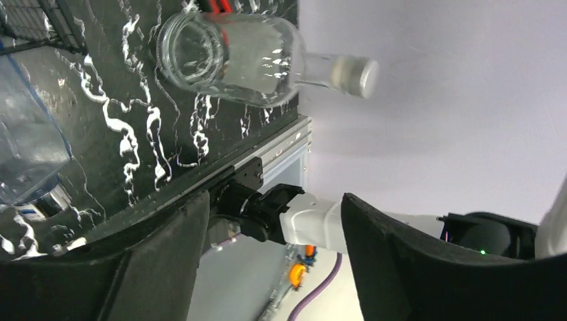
Operator: Would you say the rack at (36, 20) is left or right of the gripper?
Robot: left
Operator: How much further along its pointing direction must the tool tip go to reach the level of the rack? (Unit: inches) A rough figure will do. Just the number.
Robot: 6
